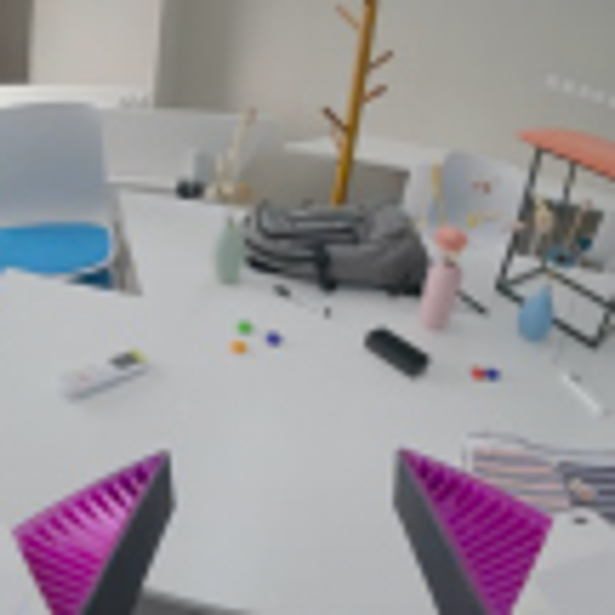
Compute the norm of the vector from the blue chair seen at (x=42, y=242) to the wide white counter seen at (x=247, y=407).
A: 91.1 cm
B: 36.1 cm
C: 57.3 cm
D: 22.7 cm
A: 91.1 cm

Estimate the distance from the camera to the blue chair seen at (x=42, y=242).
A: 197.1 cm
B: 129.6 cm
B: 129.6 cm

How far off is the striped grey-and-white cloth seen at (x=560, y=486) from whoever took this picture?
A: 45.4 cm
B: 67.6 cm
B: 67.6 cm

